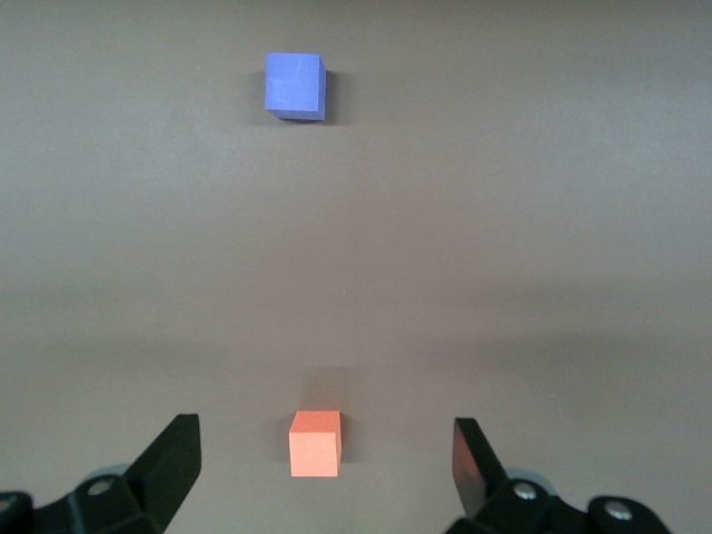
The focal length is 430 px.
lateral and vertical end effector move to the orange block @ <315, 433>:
4 cm to the left, 20 cm down
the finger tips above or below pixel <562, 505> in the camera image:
above
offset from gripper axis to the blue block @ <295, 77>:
6 cm to the left, 23 cm up
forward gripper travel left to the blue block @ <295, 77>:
33 cm
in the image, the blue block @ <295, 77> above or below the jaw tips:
above
